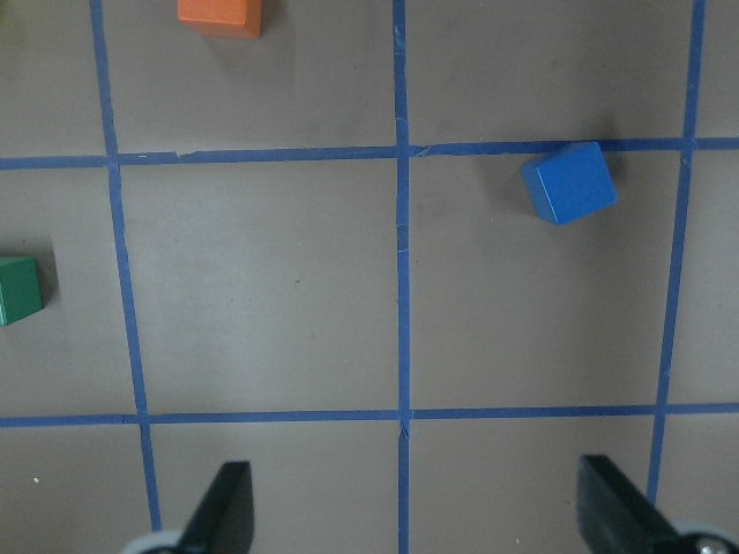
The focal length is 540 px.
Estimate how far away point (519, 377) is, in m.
0.492
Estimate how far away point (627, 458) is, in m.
0.508
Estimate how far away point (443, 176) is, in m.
0.453
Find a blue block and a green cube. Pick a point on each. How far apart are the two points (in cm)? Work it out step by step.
Blue block: at (568, 181), depth ≈ 40.2 cm
Green cube: at (19, 277), depth ≈ 45.2 cm
Offset in the image plane ≈ 45.1 cm
Depth offset = 45.2 - 40.2 = 5.0 cm
Total distance = √(offset in the image plane² + depth offset²) = √(45.1² + 5.0²) = 45.4 cm
